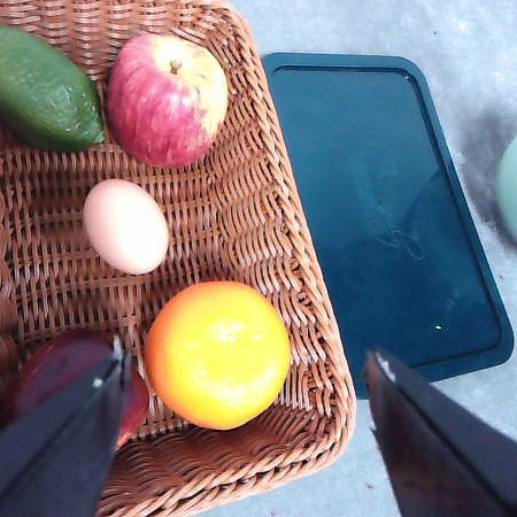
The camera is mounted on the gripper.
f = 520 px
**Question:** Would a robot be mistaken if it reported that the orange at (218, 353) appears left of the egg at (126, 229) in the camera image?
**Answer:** Yes.

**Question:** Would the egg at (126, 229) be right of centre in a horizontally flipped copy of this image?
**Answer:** Yes.

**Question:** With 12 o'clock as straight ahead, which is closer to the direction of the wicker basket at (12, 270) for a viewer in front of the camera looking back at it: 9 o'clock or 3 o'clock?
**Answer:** 3 o'clock.

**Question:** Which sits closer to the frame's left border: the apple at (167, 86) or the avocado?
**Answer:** The avocado.

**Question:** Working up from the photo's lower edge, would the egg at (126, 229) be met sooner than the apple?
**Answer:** Yes.

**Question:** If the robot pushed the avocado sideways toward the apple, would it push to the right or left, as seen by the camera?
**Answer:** Right.

